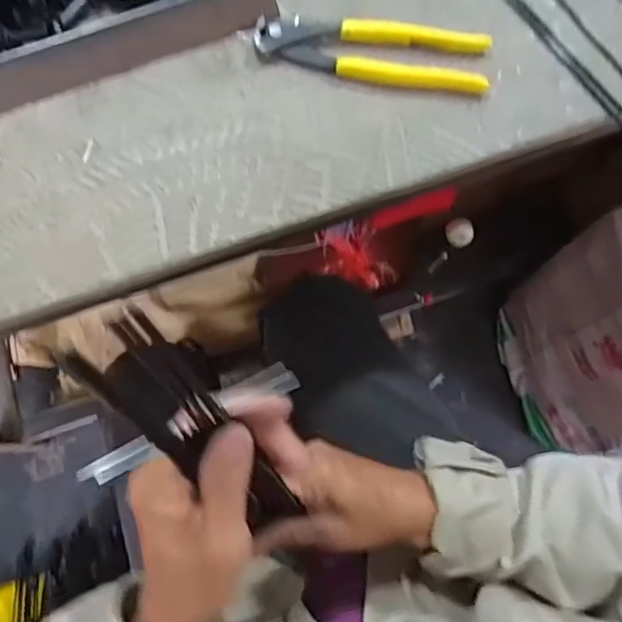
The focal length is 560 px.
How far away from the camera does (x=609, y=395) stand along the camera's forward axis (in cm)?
92.3

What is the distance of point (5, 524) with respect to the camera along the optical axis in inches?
43.14

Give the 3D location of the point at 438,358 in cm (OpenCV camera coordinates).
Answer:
(24.9, 9.0, 118.7)

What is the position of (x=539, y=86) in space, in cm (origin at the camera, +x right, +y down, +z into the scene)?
(15.9, -15.9, 40.5)

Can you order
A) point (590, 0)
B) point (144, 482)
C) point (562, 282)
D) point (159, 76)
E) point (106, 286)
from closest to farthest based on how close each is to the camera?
1. point (144, 482)
2. point (106, 286)
3. point (159, 76)
4. point (590, 0)
5. point (562, 282)

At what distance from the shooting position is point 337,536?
0.377 metres

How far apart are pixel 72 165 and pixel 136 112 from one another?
60 mm

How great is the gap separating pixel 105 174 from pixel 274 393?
21.0cm

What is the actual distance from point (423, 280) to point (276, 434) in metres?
0.897

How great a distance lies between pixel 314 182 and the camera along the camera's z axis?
0.374 m

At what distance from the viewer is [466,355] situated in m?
1.164

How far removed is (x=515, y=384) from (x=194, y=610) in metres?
0.979

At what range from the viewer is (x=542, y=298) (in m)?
1.039

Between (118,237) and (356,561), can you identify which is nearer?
(118,237)

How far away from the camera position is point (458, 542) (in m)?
0.367

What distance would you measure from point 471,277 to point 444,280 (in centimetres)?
5.8

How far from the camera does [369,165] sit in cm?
38.1

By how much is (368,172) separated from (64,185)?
20.8cm

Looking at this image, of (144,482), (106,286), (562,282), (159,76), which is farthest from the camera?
(562,282)

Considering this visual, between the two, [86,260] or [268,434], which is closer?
[268,434]

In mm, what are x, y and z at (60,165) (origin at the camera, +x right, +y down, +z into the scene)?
(-174, -100, 365)

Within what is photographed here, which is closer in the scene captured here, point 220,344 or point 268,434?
point 268,434

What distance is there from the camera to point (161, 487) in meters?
0.251
